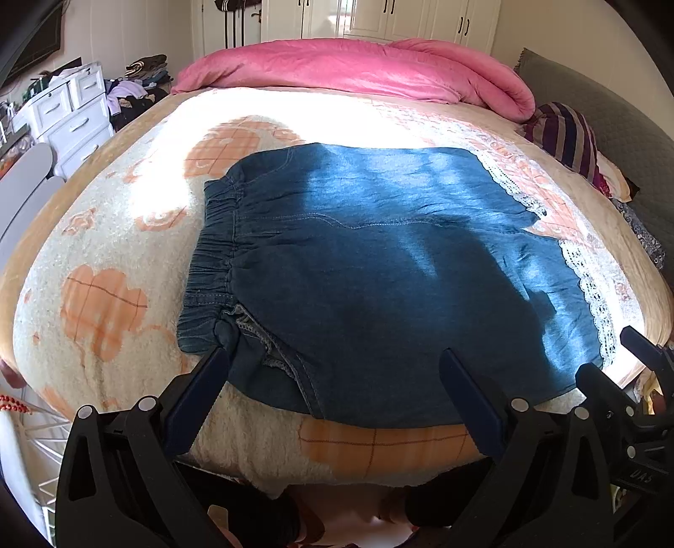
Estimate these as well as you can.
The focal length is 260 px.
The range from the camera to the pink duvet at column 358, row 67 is 630 mm.
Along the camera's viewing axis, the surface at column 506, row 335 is 189 mm out.
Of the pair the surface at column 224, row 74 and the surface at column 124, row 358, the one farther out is the surface at column 224, row 74.
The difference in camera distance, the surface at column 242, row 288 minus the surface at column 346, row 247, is -50 mm.
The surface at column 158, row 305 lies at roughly 182 mm from the camera.
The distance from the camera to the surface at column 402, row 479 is 148 mm.
